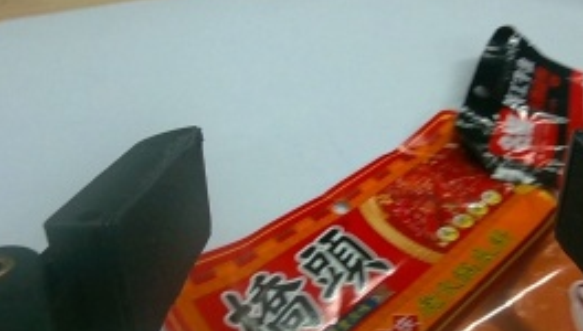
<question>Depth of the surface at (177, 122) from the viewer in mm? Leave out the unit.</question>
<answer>262</answer>
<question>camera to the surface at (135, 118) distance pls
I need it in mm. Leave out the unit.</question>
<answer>264</answer>
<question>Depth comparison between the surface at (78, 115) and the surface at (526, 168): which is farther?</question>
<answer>surface at (78, 115)</answer>
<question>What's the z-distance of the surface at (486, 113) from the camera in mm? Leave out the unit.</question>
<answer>257</answer>
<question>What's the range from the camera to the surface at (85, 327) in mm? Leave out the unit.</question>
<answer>76</answer>
